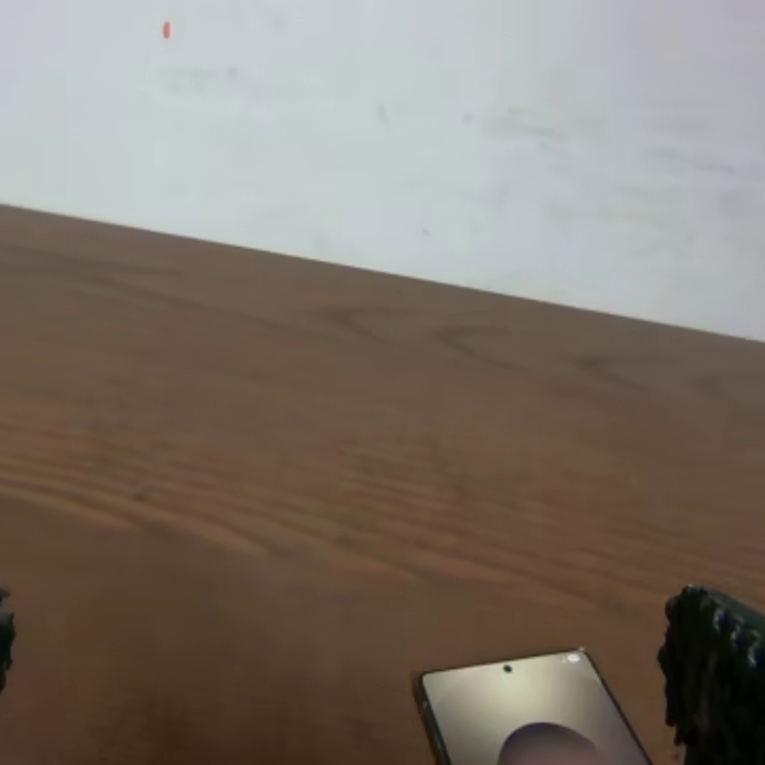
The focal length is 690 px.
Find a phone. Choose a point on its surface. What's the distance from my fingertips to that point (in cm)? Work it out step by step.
Where the fingertips would meet: pixel (336, 627), depth ~ 9.5 cm
Phone: pixel (519, 710), depth ~ 26.1 cm
Forward = object depth - fingertip depth = 26.1 - 9.5 = 16.6 cm
Right of the fingertips ~ 6.8 cm
Down from the fingertips ~ 9.1 cm
Total distance = sqrt(forward**2 + right**2 + down**2) = sqrt(16.6**2 + 6.8**2 + 9.1**2) = 20.1 cm
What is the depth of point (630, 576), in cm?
34.5
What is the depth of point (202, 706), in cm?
25.5
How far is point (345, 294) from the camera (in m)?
0.571
